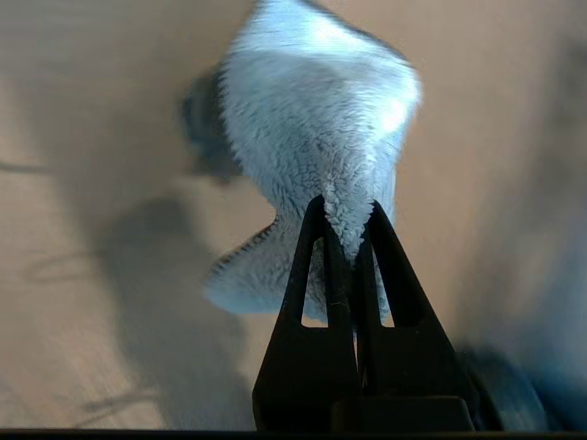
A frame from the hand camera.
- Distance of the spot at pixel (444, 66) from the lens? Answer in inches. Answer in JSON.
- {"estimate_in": 12.2}
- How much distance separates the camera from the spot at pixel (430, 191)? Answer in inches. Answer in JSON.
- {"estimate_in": 14.9}
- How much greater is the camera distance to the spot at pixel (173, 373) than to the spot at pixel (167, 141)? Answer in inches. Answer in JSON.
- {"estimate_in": 5.3}
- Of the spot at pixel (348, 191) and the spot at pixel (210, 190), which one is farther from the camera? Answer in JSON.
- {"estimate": "spot at pixel (210, 190)"}
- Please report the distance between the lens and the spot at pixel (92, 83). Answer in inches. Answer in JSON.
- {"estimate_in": 10.1}
